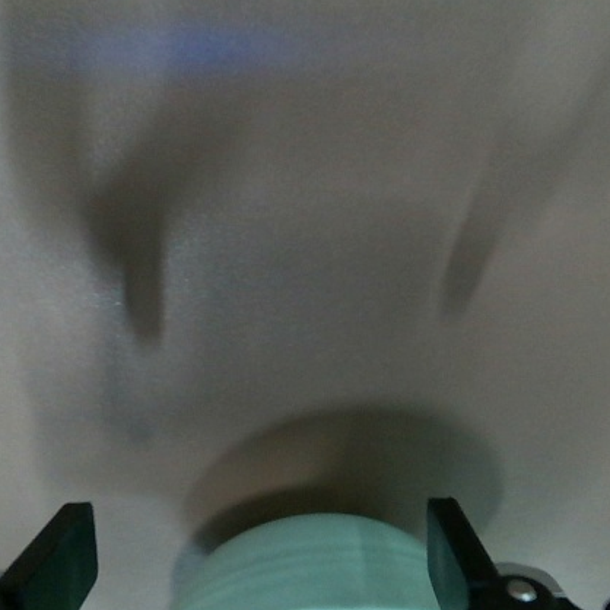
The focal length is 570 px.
Question: left or right for the green bowl located at <321, 580>
Answer: right

Question: To point my fingers straight at the green bowl located at <321, 580>, up or down in my image?
Answer: down

Question: Guess how far the green bowl located at <321, 580> is from the lens. (Unit: mm) Digits only.
Answer: 182

